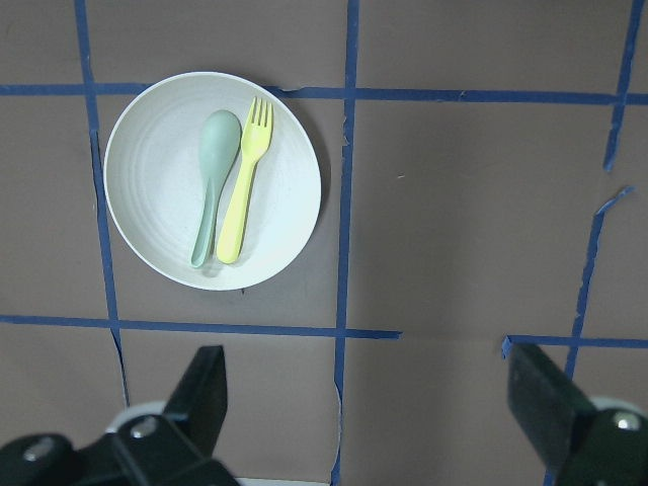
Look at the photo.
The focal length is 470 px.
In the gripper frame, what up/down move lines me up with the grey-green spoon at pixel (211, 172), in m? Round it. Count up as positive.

0.04

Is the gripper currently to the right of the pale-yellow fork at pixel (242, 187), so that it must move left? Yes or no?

yes

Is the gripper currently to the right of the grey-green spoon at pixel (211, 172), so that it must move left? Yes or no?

yes

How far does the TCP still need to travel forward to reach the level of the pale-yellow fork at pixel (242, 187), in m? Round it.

0.30

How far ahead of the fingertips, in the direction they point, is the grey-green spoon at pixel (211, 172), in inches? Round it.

11

